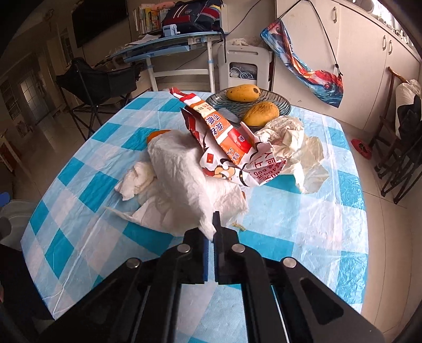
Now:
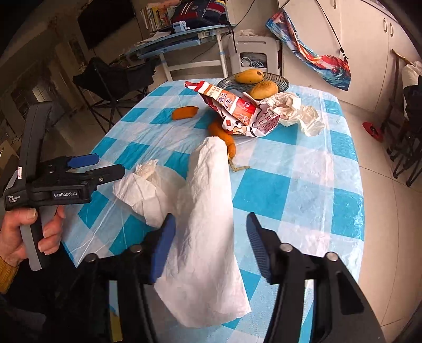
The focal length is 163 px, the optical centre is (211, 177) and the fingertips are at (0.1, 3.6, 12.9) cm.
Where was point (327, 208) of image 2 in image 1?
[332, 278]
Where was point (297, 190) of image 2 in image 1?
[302, 259]
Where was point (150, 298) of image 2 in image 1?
out of view
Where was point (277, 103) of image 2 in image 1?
[273, 137]
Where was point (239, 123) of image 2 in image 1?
[226, 163]
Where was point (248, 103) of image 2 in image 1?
[243, 137]
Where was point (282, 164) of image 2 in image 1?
[285, 223]
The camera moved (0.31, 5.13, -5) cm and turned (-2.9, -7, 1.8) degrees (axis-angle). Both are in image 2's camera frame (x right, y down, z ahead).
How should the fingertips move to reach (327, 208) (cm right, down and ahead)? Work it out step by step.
In image 1: (332, 278)
Lens distortion: too large to triangulate
Depth ~ 13.6 cm
Right of the camera ~ 12.2 cm
Down from the camera ~ 3.3 cm
Offset = (right, down, depth) - fingertips = (12.2, 3.3, 13.6) - (0.1, 3.6, 12.9) = (12.1, -0.3, 0.7) cm
Between the fingers? no
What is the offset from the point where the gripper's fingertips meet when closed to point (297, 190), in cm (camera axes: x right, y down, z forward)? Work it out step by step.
In image 1: (302, 259)
Lens distortion: too large to triangulate
Depth ~ 15.8 cm
Right of the camera ~ 9.4 cm
Down from the camera ~ 1.5 cm
Offset = (right, down, depth) - fingertips = (9.4, 1.5, 15.8) - (0.1, 3.6, 12.9) = (9.3, -2.1, 2.9) cm
Between the fingers? no
